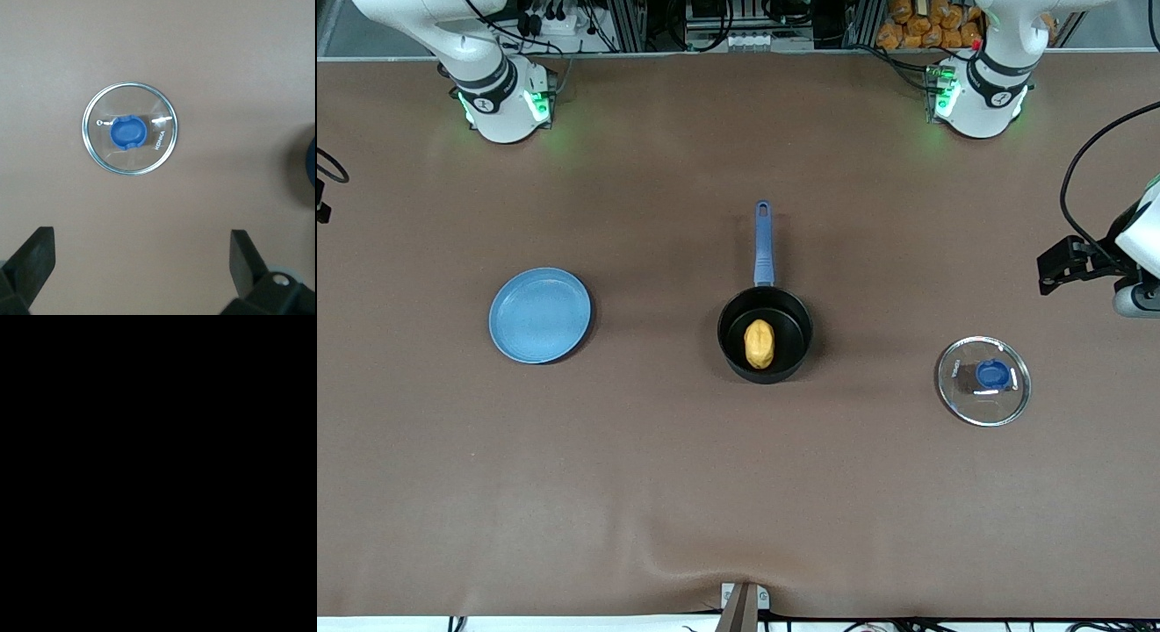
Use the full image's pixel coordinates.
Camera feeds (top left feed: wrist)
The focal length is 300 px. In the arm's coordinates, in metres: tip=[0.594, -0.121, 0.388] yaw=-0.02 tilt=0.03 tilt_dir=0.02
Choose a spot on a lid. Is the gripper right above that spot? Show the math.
Lid: at (129, 129)
Spot straight below the gripper: (150, 149)
Gap right in the picture ≈ -0.033 m
Gap up in the picture ≈ 0.040 m
Picture right, in the arm's axes = (cos(yaw), sin(yaw)) = (cos(-0.02), sin(-0.02)) = (1.000, -0.020)
Picture up, in the arm's axes = (-sin(yaw), cos(yaw)) = (0.020, 1.000)
Move = gap right × picture right + gap up × picture up = -0.033 × (1.000, -0.020) + 0.040 × (0.020, 1.000) = (-0.032, 0.041) m
Target = tip + move = (0.594, -0.121) + (-0.032, 0.041) = (0.562, -0.080) m
Length of the move = √((-0.032)² + 0.041²) = 0.052 m
Lined up (within 0.02 m)? 0.052 ≥ 0.02, so no
